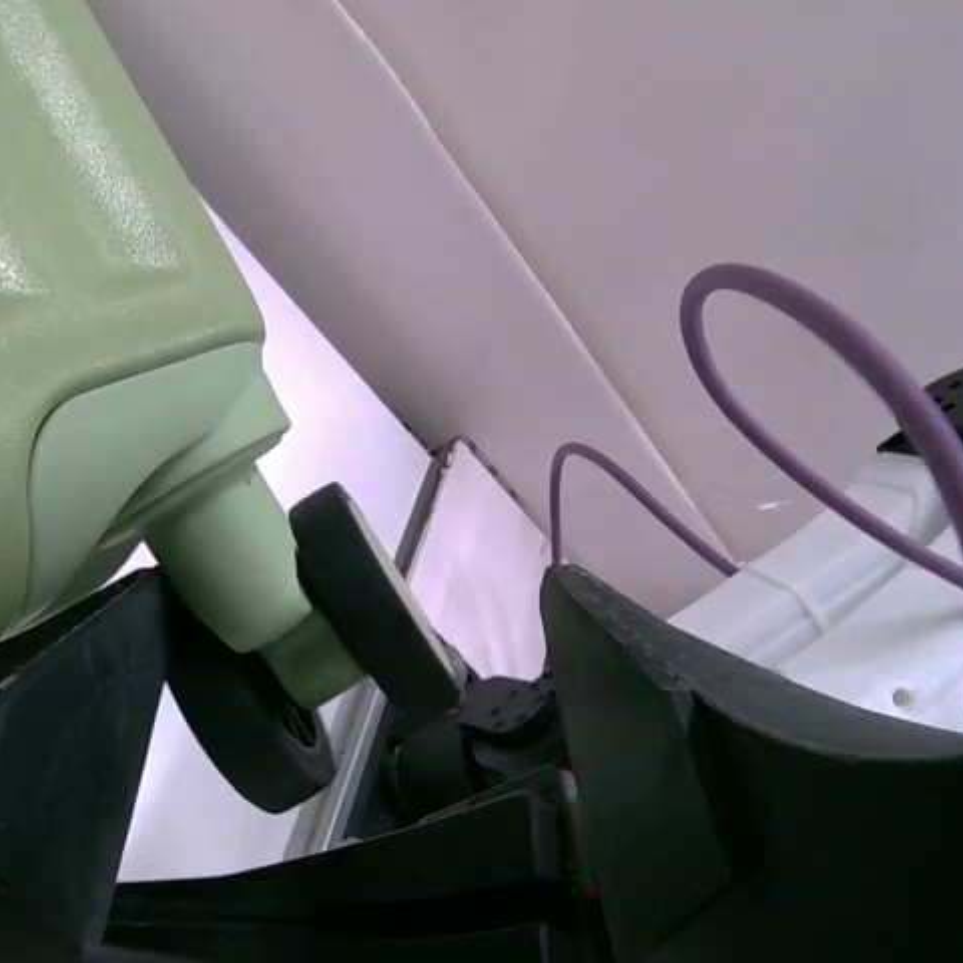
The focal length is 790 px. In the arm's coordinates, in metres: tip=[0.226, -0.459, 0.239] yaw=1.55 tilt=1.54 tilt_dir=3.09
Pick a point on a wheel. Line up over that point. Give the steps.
Wheel: at (249, 743)
Spot straight below the gripper: (337, 587)
Error right in the image ≈ 0.003 m
Error up in the image ≈ -0.023 m
Image right, in the arm's axes = (cos(yaw), sin(yaw)) = (cos(1.55), sin(1.55)) = (0.021, 1.000)
Image up, in the arm's axes = (-sin(yaw), cos(yaw)) = (-1.000, 0.021)
Move = error right * image right + error up * image up = 0.003 * (0.021, 1.000) + (-0.023) * (-1.000, 0.021) = (0.023, 0.003) m
New position = tip + move = (0.226, -0.459) + (0.023, 0.003) = (0.249, -0.456) m
Length of the move = sqrt(0.023^2 + 0.003^2) = 0.023 m
Lined up to begin with (within 0.02 m)? 0.023 >= 0.02, so no
